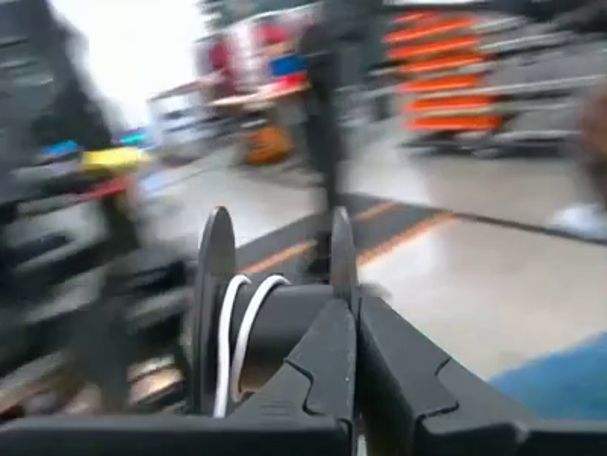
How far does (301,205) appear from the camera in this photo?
12.052ft

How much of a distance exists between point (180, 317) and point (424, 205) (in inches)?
117.56

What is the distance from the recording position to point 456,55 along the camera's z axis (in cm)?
355.6

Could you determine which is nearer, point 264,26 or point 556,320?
point 556,320

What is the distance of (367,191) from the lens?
3.645m

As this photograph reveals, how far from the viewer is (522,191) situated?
9.484 feet

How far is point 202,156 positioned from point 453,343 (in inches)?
182.30

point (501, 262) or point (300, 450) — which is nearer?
point (300, 450)

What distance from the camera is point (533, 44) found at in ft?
10.311

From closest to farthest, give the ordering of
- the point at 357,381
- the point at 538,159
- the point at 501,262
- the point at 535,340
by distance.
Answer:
1. the point at 357,381
2. the point at 535,340
3. the point at 501,262
4. the point at 538,159

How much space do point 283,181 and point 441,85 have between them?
1.585m

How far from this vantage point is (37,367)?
184 millimetres

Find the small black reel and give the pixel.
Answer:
(276,299)

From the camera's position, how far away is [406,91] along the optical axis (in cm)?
395.4

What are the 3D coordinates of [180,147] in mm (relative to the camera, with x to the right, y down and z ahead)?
(-1396, -913, 5637)

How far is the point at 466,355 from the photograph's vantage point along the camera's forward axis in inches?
66.97

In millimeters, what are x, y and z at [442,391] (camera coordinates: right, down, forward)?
(18, 21, 62)

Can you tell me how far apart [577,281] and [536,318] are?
0.988 feet
